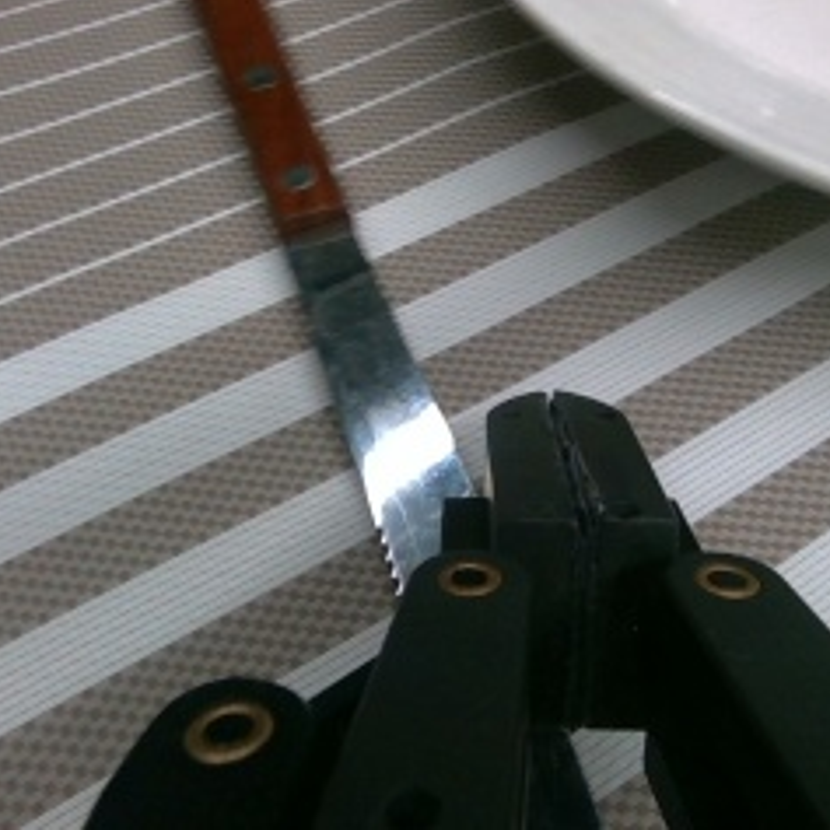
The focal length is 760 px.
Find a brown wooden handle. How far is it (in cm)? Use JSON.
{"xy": [306, 197], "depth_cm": 13.5}
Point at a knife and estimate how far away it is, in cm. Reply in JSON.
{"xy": [415, 474], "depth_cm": 11.2}
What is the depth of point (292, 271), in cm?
13.0
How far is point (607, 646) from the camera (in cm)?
7.6
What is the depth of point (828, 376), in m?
0.126
